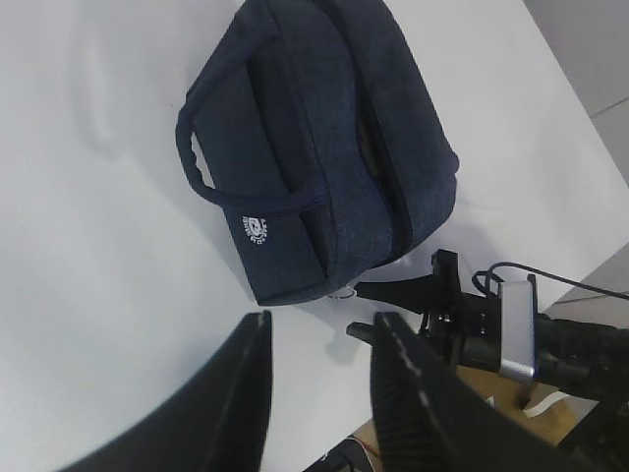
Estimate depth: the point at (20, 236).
40.4 centimeters
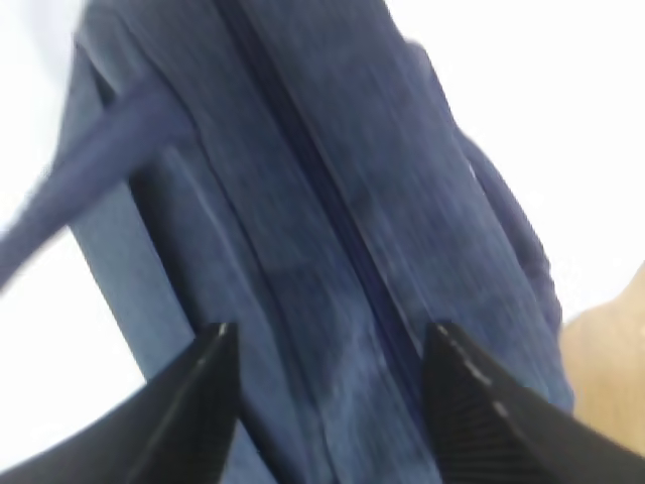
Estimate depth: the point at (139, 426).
7.4 centimeters
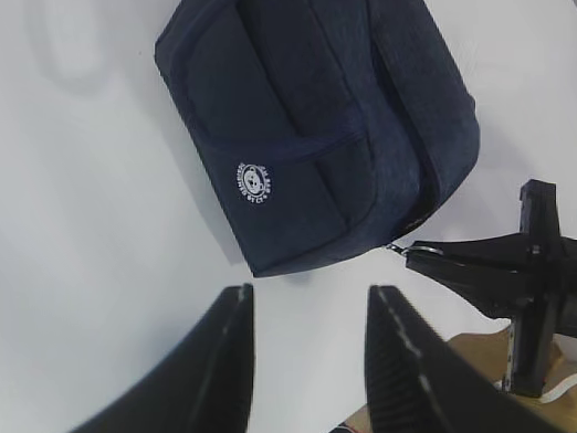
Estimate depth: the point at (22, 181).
42.4 centimeters
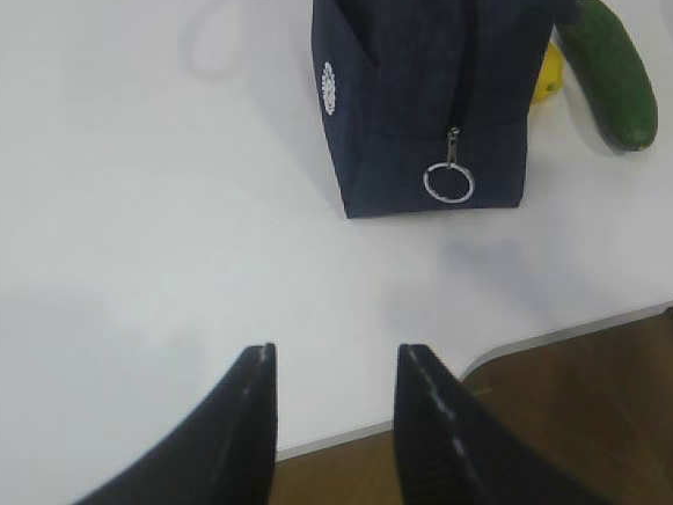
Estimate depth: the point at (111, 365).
36.0 centimeters
